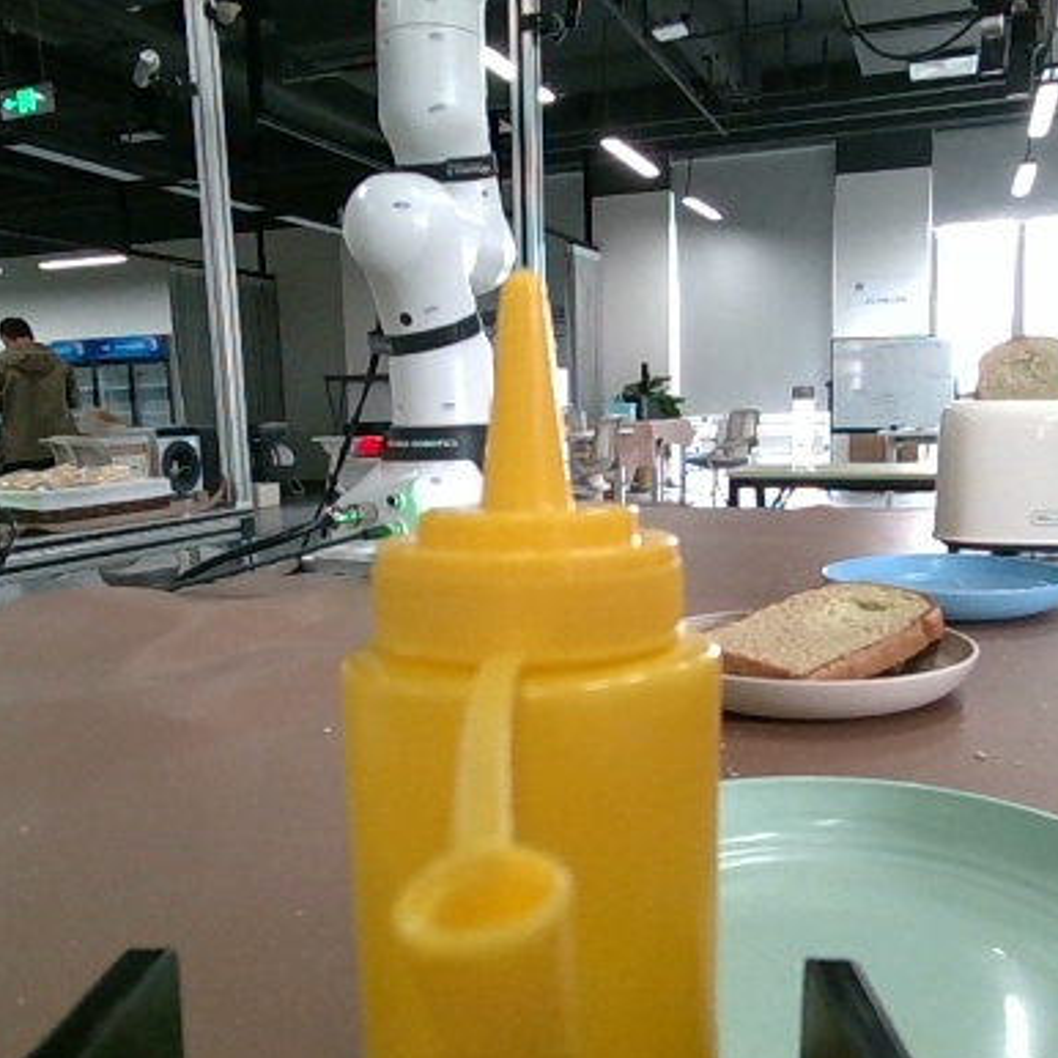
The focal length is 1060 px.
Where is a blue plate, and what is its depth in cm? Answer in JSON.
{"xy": [963, 596], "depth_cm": 77.1}
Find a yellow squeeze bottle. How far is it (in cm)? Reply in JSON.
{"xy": [530, 692], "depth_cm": 11.0}
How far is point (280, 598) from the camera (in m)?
0.948
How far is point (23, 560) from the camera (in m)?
1.586
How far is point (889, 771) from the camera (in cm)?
48.1
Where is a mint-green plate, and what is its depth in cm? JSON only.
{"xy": [1048, 971], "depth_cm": 29.7}
